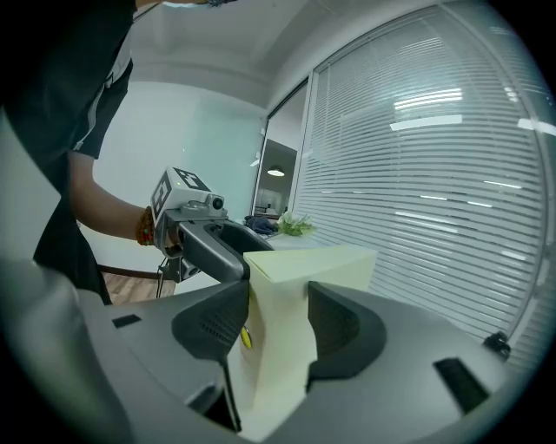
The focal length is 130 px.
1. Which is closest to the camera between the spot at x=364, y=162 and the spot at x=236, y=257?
the spot at x=236, y=257
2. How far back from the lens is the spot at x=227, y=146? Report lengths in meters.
around 1.443 meters
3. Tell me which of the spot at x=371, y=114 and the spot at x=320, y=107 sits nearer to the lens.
the spot at x=371, y=114
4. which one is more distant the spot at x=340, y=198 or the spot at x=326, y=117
the spot at x=326, y=117
